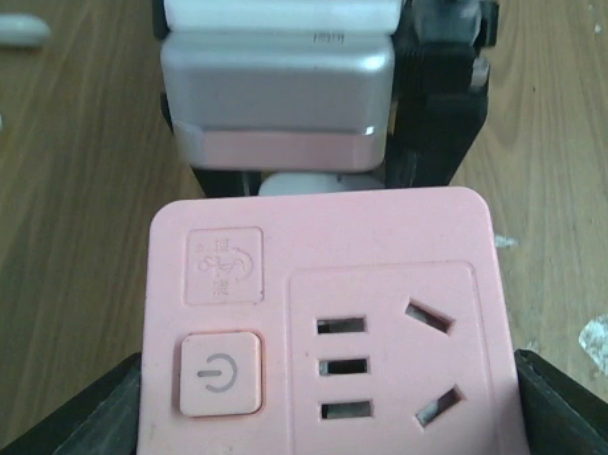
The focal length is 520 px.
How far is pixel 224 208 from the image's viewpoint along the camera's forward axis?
0.09 meters

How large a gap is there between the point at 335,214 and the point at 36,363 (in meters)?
0.16

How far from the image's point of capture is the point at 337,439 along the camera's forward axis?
0.08m

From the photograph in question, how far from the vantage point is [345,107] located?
0.09 metres

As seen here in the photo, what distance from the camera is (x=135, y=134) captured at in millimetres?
232

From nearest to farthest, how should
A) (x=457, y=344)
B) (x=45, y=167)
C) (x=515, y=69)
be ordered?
(x=457, y=344) < (x=45, y=167) < (x=515, y=69)

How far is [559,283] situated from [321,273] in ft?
0.54

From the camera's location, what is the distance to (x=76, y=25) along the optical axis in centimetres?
25.2

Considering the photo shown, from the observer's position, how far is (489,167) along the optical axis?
0.23 meters

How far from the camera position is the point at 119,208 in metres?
0.22

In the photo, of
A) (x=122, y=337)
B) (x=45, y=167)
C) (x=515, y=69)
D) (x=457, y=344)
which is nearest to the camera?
(x=457, y=344)

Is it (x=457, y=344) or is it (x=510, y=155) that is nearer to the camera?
(x=457, y=344)

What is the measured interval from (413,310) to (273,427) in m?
0.03

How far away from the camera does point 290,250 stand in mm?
85

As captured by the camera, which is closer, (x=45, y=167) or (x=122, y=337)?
(x=122, y=337)

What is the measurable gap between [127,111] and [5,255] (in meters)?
0.08

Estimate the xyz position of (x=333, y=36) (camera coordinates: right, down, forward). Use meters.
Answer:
(0.005, -0.033, 0.089)

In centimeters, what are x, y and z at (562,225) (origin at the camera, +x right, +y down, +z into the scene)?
(11.3, -0.1, 22.1)

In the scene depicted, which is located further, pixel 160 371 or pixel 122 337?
pixel 122 337

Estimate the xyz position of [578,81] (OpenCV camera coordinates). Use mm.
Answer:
(137, -73, 248)

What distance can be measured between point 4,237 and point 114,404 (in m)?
0.17

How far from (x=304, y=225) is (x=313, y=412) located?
2.9 cm

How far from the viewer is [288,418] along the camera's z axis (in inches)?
3.07
